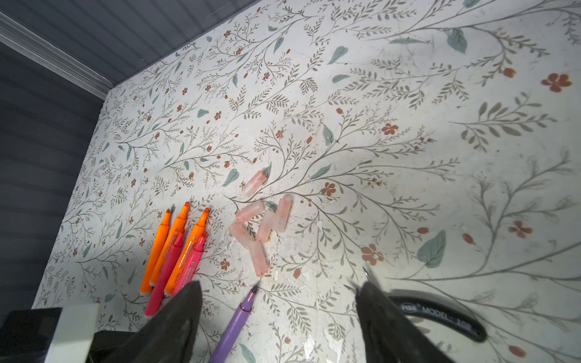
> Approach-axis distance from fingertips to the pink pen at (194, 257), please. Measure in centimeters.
The gripper's remaining advance to be level with the pink pen at (194, 257) is 14.1cm.
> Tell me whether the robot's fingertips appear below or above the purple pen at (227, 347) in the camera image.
The robot's fingertips appear above the purple pen at (227, 347) in the camera image.
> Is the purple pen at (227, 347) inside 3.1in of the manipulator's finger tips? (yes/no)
no
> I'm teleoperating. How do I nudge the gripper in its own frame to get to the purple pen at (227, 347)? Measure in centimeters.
The TCP reaches the purple pen at (227, 347) after a tool-frame translation of 6.1cm left, 16.6cm down and 5.9cm forward.
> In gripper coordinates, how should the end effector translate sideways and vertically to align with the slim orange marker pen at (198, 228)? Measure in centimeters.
The in-plane displacement from the gripper axis to the slim orange marker pen at (198, 228) amounts to 12.1cm left and 10.3cm down.
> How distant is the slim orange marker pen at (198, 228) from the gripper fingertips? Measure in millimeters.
The Euclidean distance from the gripper fingertips to the slim orange marker pen at (198, 228) is 230mm.
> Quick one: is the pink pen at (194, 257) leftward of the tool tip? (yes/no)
yes
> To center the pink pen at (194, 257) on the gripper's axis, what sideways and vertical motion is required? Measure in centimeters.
The in-plane displacement from the gripper axis to the pink pen at (194, 257) amounts to 12.1cm left and 12.8cm down.
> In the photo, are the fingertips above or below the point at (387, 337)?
The fingertips appear above the point at (387, 337) in the photo.
